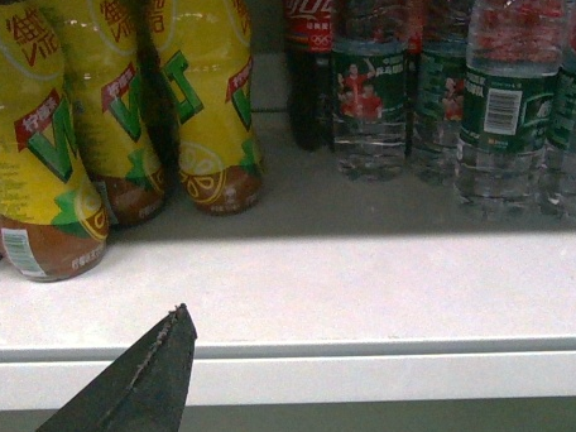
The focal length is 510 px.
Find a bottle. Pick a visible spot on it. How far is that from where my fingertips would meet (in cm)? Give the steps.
Where the fingertips would meet: at (399, 334), depth ~ 10.0 cm
Bottle: at (517, 27), depth ~ 32.7 cm
Ahead = object depth - fingertip depth = 32.7 - 10.0 = 22.7 cm
Right of the fingertips ~ 9.6 cm
Down from the fingertips ~ -14.8 cm
Straight-line distance = sqrt(ahead**2 + right**2 + down**2) = sqrt(22.7**2 + 9.6**2 + (-14.8)**2) = 28.7 cm
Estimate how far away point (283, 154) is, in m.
0.51
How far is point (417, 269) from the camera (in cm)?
34.8
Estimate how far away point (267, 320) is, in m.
0.30
